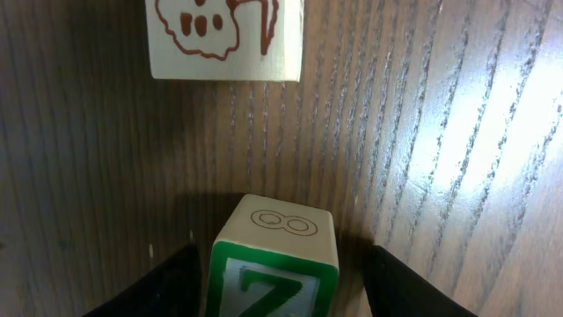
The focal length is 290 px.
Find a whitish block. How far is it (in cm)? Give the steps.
Position in the image: (230, 40)
Edge pixels: (149, 40), (302, 40)
Size in the image = 302 − 149 = 153 px
Physical size ≈ 3.1 cm
Depth = focal length × physical size / size in the image = 290 × 3.1 / 153 = 5.9 cm
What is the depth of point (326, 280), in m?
0.07
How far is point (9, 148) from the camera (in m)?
0.10
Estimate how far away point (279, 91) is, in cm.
8.6
